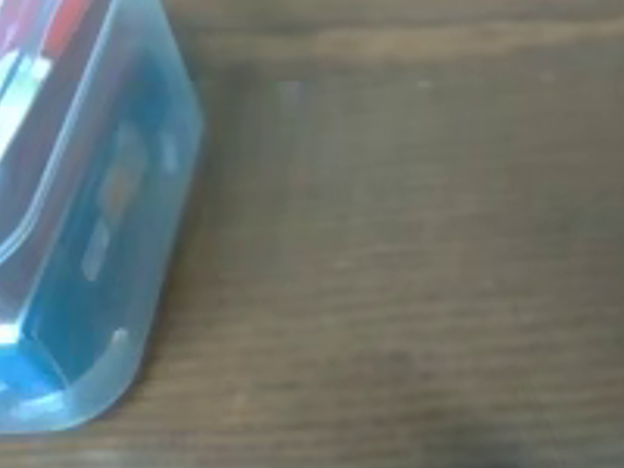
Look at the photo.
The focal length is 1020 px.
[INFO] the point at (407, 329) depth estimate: 25.1 cm
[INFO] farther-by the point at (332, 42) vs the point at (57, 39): 7.4 cm
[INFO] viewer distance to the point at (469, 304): 25.1 cm
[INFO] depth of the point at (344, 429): 23.8 cm
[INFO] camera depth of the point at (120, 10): 27.0 cm
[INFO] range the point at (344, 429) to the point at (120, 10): 12.0 cm
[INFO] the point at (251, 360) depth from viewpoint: 25.7 cm
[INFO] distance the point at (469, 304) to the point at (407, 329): 1.7 cm
